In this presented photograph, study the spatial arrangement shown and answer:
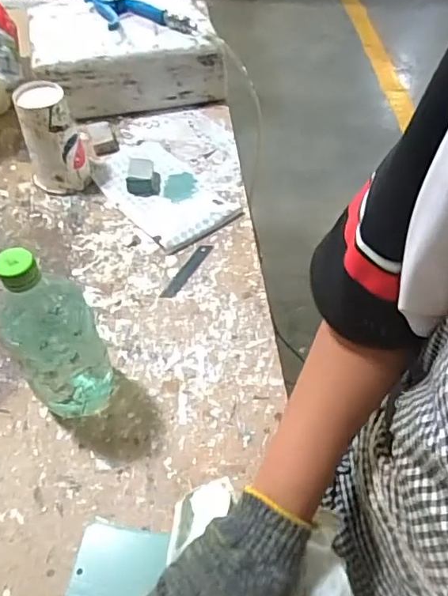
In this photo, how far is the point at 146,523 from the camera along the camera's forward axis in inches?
19.28

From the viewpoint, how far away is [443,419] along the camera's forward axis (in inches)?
10.50

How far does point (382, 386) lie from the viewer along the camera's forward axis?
0.403 metres

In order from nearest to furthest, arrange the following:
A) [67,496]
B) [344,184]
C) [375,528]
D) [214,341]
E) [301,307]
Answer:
[375,528]
[67,496]
[214,341]
[301,307]
[344,184]

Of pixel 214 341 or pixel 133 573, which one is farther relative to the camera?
pixel 214 341

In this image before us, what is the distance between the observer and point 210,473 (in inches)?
20.24

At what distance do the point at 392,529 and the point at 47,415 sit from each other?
1.199 feet

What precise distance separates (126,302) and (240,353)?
160 millimetres

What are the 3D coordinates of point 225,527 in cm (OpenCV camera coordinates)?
(0.2, 19.0, 42.1)

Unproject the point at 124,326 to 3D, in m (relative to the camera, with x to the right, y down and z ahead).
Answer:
(-0.118, 0.035, 0.633)

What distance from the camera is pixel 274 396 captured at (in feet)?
1.853

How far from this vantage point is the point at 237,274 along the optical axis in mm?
675

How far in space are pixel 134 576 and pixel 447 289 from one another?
0.360 metres

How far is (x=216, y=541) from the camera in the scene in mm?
405

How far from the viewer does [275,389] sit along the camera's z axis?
57.1 centimetres

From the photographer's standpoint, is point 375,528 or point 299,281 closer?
point 375,528

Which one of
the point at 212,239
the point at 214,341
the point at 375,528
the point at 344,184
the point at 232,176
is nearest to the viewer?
the point at 375,528

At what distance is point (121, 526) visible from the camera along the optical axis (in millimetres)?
479

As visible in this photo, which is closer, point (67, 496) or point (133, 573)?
point (133, 573)

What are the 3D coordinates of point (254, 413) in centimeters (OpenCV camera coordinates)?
(3.3, 12.4, 55.4)

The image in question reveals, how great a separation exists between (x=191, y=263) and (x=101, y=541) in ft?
1.163

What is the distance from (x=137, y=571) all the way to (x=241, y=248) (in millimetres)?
409

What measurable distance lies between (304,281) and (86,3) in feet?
3.559
